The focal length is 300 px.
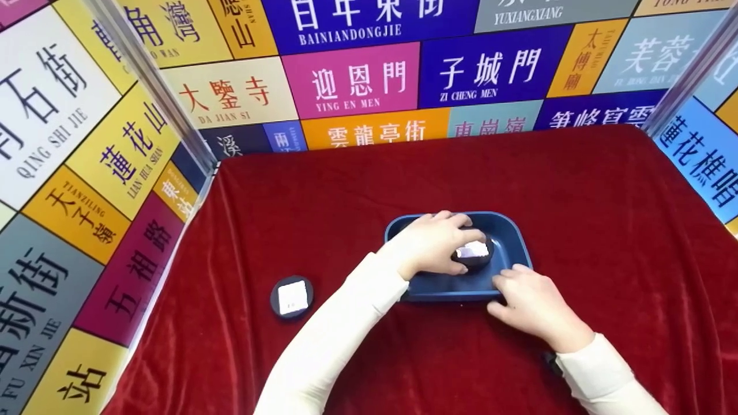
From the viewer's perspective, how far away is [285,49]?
0.660m

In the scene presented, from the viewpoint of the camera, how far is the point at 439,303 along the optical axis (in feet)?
1.788

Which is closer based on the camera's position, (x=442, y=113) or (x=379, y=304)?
(x=379, y=304)

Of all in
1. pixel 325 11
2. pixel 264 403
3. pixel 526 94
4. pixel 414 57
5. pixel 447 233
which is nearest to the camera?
pixel 264 403

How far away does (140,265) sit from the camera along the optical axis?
2.135ft

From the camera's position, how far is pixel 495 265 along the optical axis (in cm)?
58.2

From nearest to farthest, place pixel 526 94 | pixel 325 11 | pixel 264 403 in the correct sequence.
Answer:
pixel 264 403 → pixel 325 11 → pixel 526 94

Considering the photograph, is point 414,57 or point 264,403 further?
point 414,57

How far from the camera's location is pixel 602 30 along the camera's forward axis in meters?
0.630

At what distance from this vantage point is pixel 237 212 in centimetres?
73.4

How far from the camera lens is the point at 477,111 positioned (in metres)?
0.786

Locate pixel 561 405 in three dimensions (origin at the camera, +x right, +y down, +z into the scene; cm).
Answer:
(28.8, 27.7, 43.8)

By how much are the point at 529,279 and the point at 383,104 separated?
0.521 metres

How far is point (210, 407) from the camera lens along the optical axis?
484mm

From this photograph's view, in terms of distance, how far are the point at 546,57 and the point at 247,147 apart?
78.2cm

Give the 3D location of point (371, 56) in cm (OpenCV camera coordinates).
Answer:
(2.1, -34.6, 67.5)

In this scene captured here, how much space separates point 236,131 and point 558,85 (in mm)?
823

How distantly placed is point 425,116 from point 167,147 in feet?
2.157

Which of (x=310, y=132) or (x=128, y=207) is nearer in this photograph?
(x=128, y=207)

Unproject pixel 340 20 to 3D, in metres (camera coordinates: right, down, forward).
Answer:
(-0.043, -0.386, 0.612)

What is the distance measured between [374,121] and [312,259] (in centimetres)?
40.5

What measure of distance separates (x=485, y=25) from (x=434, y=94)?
0.561 feet

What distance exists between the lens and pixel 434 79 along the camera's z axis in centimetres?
71.5
